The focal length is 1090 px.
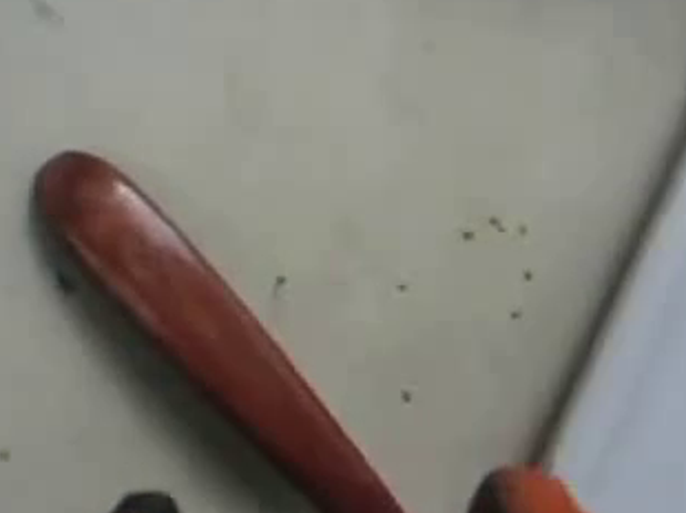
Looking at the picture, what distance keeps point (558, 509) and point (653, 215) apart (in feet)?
0.273

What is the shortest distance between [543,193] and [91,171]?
71mm

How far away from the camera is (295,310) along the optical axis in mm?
168

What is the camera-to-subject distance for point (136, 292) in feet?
0.499

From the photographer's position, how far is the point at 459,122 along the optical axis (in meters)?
0.171

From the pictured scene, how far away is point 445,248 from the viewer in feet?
0.567

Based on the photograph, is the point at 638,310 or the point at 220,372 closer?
the point at 220,372

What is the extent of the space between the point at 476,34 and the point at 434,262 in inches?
1.42

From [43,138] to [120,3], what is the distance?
0.022 meters

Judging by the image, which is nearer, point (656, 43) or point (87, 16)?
point (87, 16)

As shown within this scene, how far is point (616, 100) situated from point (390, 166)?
1.53 inches

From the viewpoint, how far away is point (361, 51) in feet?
0.546

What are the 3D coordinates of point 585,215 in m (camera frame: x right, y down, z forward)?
(0.039, -0.007, 0.177)

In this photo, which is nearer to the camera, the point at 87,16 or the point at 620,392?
the point at 87,16

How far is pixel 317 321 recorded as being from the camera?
6.66 inches

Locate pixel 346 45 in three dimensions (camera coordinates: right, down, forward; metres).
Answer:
(0.000, -0.032, 0.166)

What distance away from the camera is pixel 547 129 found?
17.5cm

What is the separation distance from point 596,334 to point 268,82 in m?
0.067

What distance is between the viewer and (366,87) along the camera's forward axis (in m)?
0.167

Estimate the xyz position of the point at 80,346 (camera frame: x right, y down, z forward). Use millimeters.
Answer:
(-39, 13, 161)

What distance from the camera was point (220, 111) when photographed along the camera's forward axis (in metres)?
0.163
